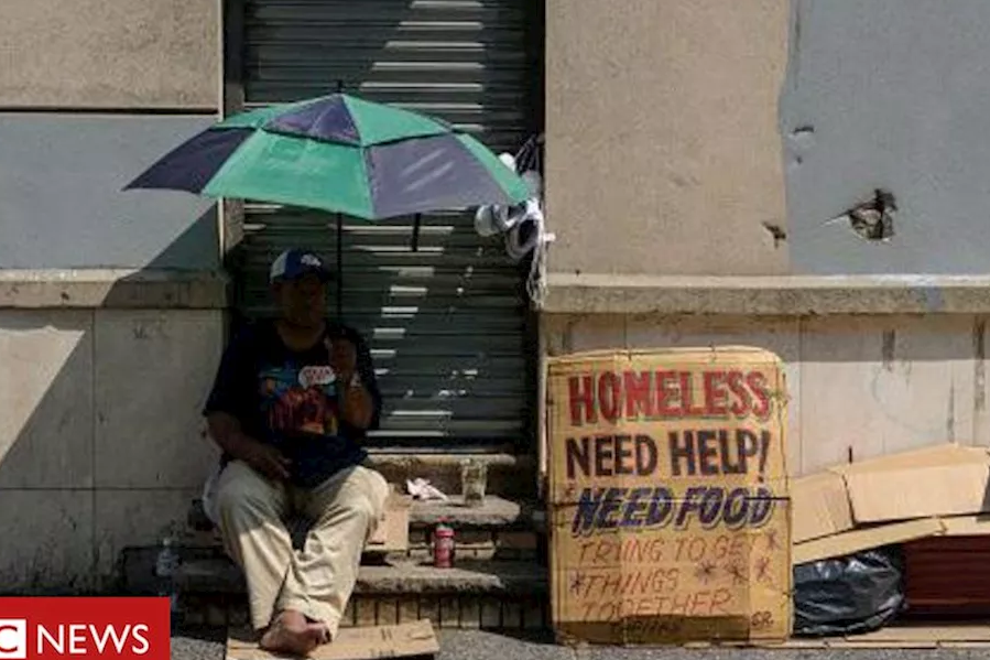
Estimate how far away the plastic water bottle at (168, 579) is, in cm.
650.0
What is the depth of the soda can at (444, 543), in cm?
660.2
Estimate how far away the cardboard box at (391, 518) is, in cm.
650.4
